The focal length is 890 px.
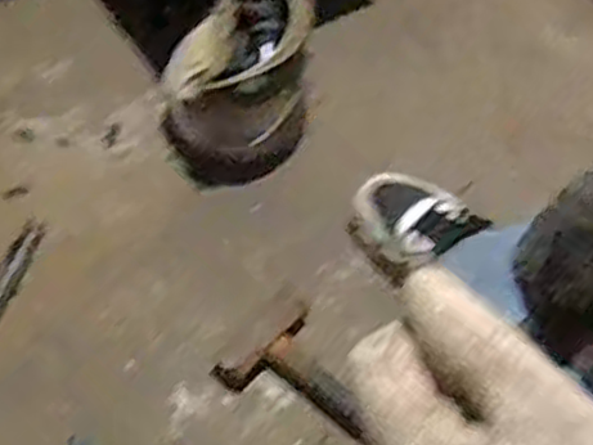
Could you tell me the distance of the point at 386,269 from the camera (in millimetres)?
893

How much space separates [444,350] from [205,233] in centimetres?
67.2

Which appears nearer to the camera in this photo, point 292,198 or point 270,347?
point 270,347

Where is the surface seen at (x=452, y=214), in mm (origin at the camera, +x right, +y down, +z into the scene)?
(151, -8, 873)

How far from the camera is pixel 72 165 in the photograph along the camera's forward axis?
0.956m

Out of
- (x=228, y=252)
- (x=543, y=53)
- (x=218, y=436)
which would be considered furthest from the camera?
(x=543, y=53)

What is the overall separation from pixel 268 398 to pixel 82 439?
0.172 m

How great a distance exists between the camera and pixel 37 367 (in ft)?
2.743

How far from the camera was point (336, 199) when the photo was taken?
36.69 inches

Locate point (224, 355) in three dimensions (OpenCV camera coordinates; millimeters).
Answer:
(-68, 126, 849)

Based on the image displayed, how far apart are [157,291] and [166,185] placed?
12.4 cm

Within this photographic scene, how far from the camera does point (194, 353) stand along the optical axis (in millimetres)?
855

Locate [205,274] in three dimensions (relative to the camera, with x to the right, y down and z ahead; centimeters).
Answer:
(-9.3, 5.3, 90.3)

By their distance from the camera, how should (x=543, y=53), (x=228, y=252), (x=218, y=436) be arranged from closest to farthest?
(x=218, y=436) → (x=228, y=252) → (x=543, y=53)

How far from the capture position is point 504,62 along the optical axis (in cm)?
103.8

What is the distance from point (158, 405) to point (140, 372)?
0.037 meters

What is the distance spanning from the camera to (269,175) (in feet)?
3.126

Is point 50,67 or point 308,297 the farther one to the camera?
point 50,67

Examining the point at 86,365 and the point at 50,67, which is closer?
the point at 86,365

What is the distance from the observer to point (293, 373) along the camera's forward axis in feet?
2.760

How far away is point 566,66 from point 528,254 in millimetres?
802

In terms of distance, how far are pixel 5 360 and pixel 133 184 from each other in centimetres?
23.0

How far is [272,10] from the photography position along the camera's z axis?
0.923m
